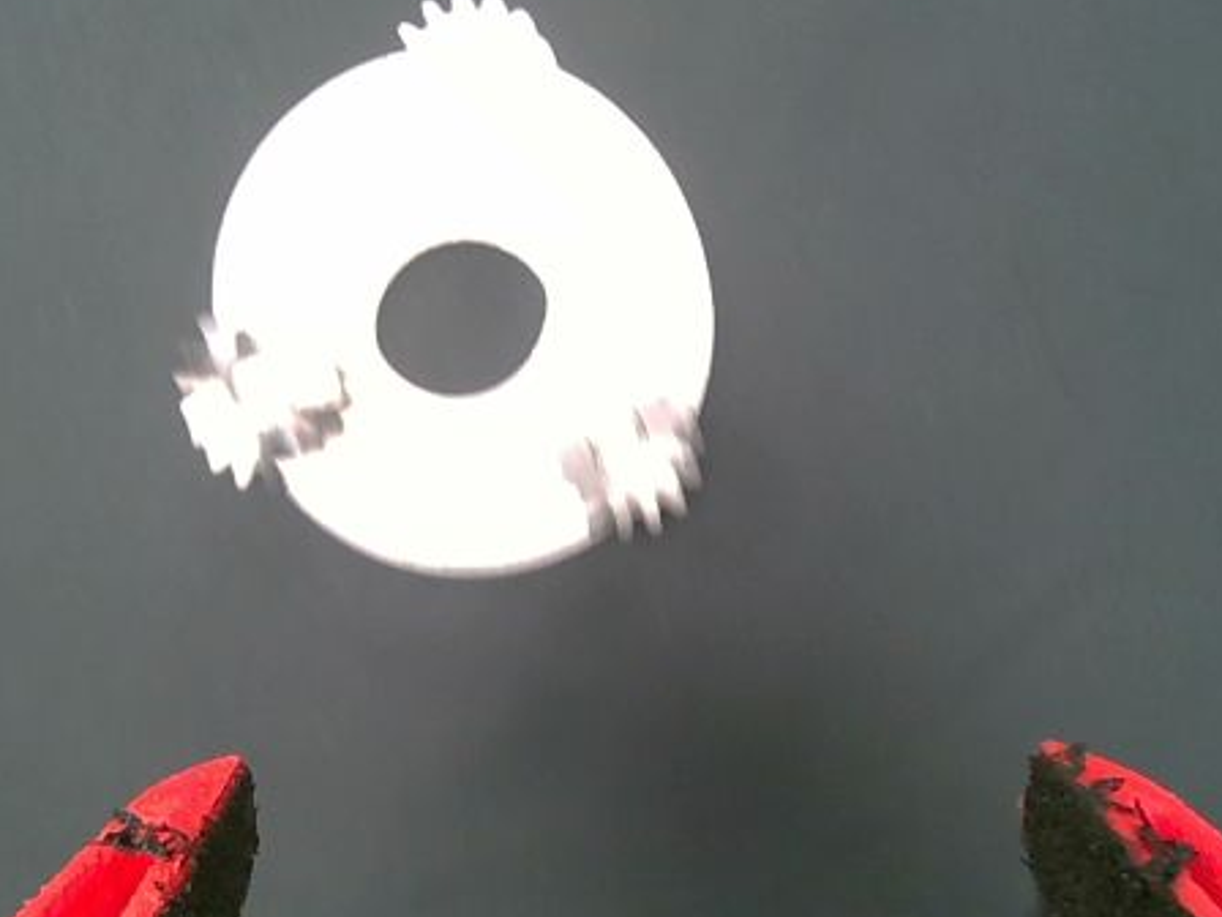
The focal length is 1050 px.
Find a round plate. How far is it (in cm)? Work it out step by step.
Pixel: (462, 326)
Endpoints: (287, 480), (638, 129)
Apparent size = sqrt((638 - 287)^2 + (480 - 129)^2) = 496 px
Actual size: about 14.2 cm
Distance from the camera = focal length * actual size / apparent size = 1050 * 14.2 / 496 = 30.1 cm
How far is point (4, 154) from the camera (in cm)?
30.2
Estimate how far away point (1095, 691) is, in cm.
31.6
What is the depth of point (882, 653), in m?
0.314
